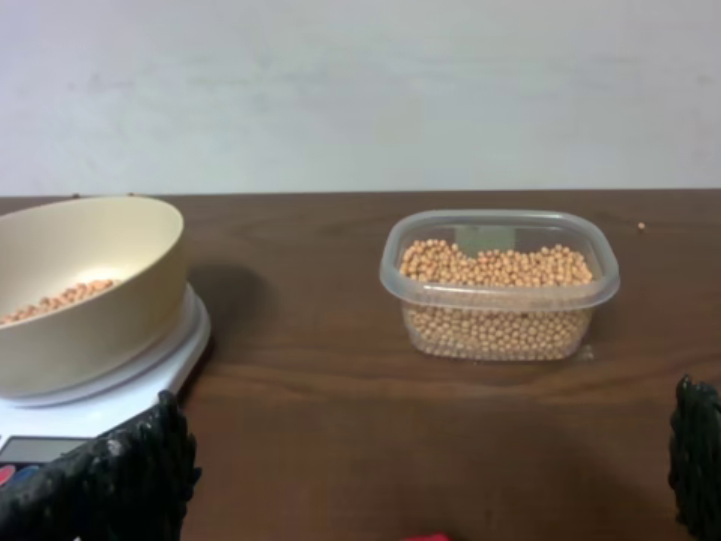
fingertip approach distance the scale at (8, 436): 14.2 centimeters
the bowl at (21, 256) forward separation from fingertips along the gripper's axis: 25.0 centimeters
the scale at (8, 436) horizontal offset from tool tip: left: 24.1 centimeters
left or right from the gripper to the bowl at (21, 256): left
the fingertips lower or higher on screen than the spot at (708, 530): higher
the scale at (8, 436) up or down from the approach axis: down
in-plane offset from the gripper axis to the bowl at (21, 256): left: 29.2 centimeters, then down: 6.7 centimeters
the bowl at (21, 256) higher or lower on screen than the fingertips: higher
